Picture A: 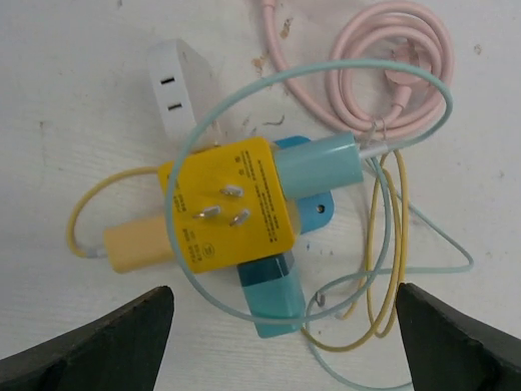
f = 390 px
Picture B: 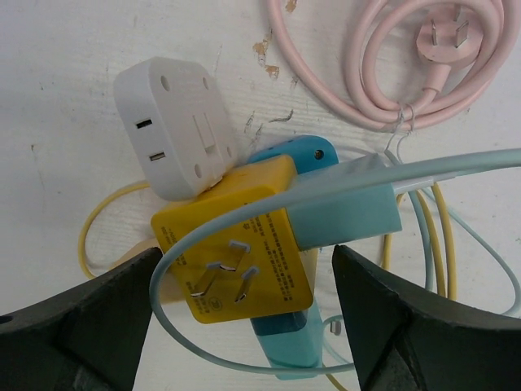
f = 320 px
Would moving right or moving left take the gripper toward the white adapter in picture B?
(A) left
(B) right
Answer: A
